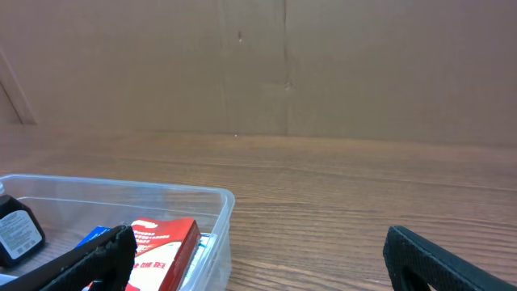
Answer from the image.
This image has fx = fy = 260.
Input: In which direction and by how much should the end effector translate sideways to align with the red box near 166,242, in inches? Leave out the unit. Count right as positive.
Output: -3.4
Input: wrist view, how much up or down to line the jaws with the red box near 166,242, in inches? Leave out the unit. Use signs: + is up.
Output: -4.6
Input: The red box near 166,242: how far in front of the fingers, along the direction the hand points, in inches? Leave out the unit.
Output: 4.6
